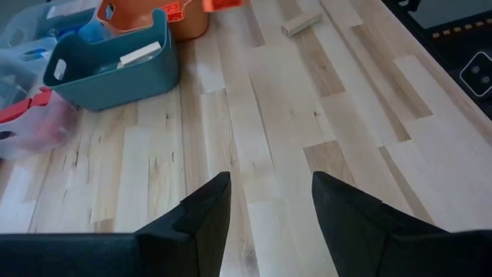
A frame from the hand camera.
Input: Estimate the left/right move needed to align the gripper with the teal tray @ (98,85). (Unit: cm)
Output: left 24.5 centimeters
